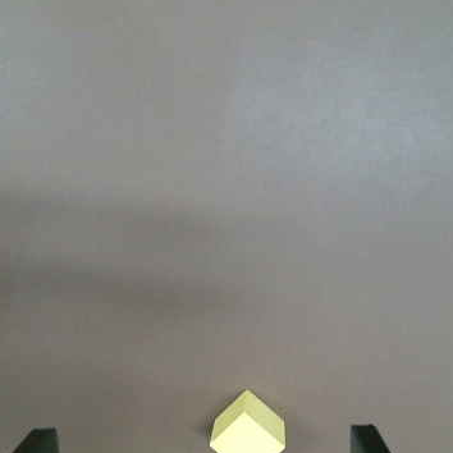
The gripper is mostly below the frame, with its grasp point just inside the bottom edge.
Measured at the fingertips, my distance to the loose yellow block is 0.419 metres.
